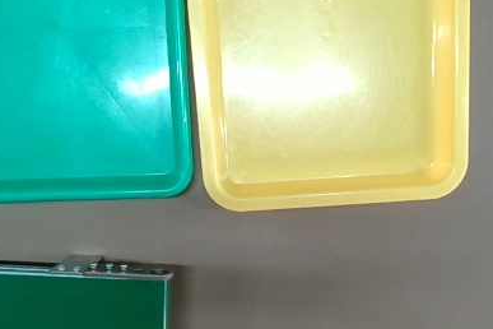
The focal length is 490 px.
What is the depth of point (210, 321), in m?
0.55
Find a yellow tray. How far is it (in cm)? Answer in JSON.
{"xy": [329, 18], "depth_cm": 49.0}
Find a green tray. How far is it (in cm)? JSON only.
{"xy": [51, 12], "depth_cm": 48.6}
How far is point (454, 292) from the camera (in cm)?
54.6
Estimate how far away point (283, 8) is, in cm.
48.7
